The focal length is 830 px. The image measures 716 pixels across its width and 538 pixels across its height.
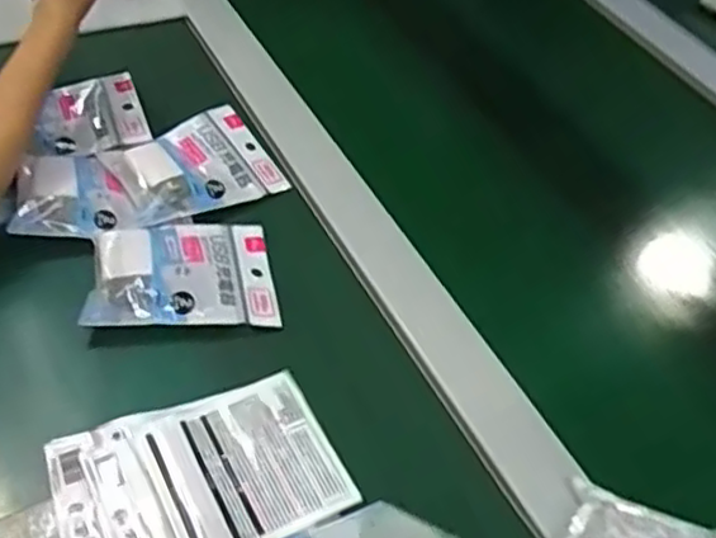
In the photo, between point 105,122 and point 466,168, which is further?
point 466,168

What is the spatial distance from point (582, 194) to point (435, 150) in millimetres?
207

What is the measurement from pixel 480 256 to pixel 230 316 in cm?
66.0

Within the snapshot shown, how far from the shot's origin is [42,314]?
59.8 cm

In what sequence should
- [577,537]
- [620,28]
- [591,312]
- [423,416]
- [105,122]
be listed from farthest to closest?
[591,312], [620,28], [423,416], [105,122], [577,537]

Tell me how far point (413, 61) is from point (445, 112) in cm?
8.0

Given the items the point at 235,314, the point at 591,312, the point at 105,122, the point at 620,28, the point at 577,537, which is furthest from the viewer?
the point at 591,312

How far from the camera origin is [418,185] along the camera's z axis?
3.692 ft

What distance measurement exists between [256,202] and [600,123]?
0.58m

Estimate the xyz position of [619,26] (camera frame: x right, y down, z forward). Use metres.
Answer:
(0.312, -0.293, 1.020)

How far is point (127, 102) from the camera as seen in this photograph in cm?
69.2

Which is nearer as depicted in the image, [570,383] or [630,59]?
[630,59]

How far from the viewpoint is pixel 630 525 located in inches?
19.34

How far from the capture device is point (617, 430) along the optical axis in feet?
3.67

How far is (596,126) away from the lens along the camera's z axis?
42.47 inches

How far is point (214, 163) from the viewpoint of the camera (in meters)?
0.66

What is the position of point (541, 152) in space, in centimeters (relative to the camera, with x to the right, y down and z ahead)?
(23.7, -15.1, 109.9)

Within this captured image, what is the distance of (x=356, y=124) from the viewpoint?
1080 millimetres

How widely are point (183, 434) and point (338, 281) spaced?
23.8 centimetres

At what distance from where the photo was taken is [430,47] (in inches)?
40.85

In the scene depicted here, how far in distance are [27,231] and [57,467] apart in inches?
7.58

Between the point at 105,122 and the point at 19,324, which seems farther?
the point at 105,122

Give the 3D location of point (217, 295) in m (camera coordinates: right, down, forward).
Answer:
(-0.099, 0.018, 0.577)
